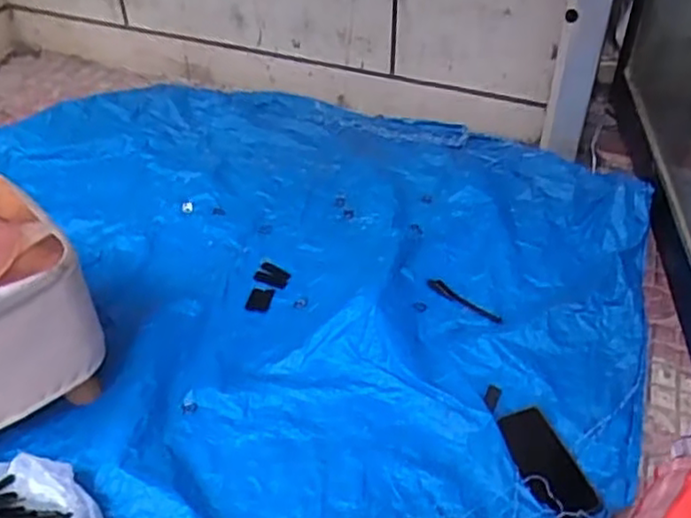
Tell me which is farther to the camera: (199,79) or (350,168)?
(199,79)

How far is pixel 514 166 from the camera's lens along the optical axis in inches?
54.03

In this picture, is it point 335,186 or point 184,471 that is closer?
point 184,471

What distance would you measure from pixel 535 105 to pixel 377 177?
388 millimetres

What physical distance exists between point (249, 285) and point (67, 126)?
1.835 feet

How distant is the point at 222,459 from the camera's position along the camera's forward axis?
3.016 ft

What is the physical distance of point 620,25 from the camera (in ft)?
5.485

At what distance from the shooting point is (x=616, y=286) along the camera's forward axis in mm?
1083

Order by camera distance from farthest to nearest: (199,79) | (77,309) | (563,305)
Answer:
(199,79), (563,305), (77,309)

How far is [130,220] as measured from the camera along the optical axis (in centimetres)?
126.0

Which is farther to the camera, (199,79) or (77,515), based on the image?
(199,79)

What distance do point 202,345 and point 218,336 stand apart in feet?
0.100

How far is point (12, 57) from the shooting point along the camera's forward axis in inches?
69.84

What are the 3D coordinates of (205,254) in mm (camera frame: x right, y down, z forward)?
(-241, -9, 1217)

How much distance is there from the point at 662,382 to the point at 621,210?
0.312 metres

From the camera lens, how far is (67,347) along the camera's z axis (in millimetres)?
893

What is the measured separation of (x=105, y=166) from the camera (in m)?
1.347

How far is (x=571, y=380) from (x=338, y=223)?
51.9 cm

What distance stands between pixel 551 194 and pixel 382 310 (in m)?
0.473

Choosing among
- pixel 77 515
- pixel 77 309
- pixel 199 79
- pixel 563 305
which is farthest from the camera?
pixel 199 79

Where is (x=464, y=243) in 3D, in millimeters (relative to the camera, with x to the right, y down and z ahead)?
(214, -29, 1214)

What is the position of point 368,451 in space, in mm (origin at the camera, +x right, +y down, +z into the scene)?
(32, 254, 916)

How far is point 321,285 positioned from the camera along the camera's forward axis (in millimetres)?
1149
